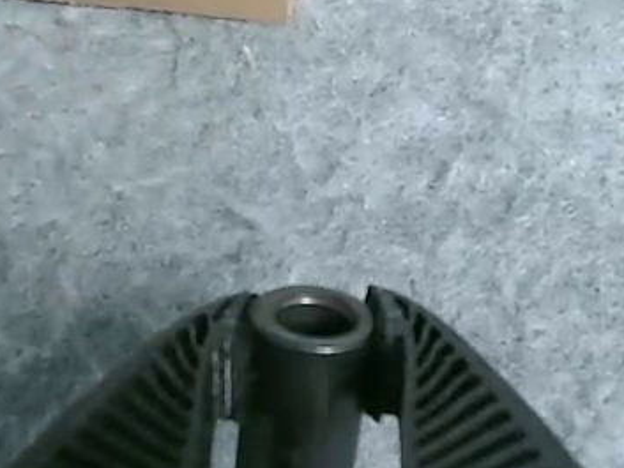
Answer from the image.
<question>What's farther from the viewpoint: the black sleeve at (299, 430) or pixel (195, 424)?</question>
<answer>black sleeve at (299, 430)</answer>
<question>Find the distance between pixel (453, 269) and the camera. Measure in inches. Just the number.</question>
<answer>7.7</answer>
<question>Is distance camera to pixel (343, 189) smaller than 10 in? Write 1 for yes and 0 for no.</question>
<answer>1</answer>
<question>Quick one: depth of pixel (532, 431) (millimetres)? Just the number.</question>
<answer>96</answer>
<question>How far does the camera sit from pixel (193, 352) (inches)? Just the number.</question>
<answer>4.5</answer>
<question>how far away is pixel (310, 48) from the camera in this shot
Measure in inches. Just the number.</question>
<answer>9.0</answer>
